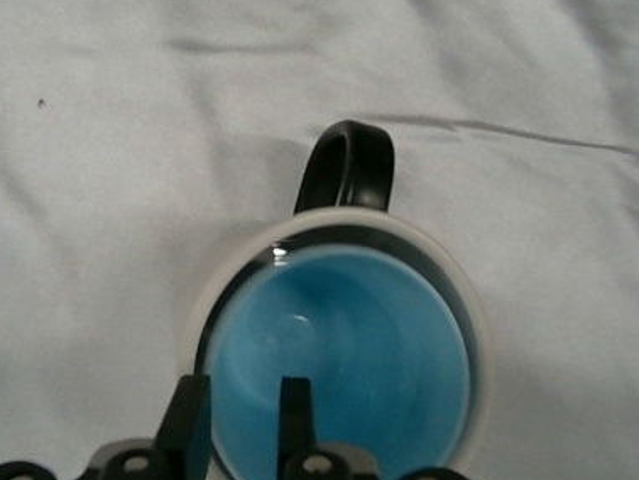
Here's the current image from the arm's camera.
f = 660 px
Looking at the gripper, is the cup off to its left or its right?
(A) left
(B) right
Answer: B
Looking at the gripper, is the cloth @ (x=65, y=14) off to its left or its right?
(A) right
(B) left
Answer: B
Looking at the gripper, is the dark rounded handle off to its left or its right?
(A) left
(B) right
Answer: B
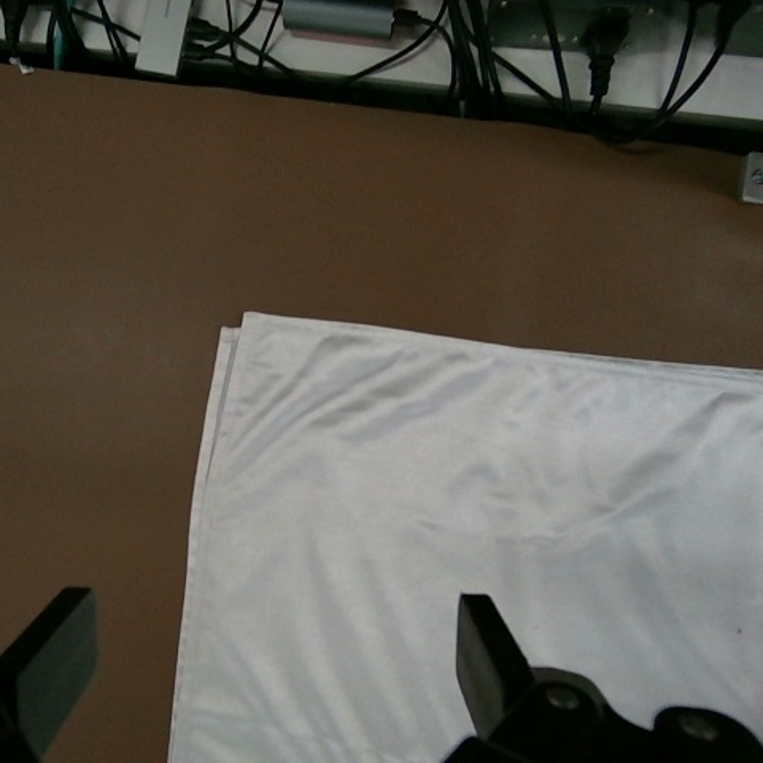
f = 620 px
Looking at the gripper, is the cloth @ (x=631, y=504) off to its left or its right?
(A) left
(B) right
Answer: B
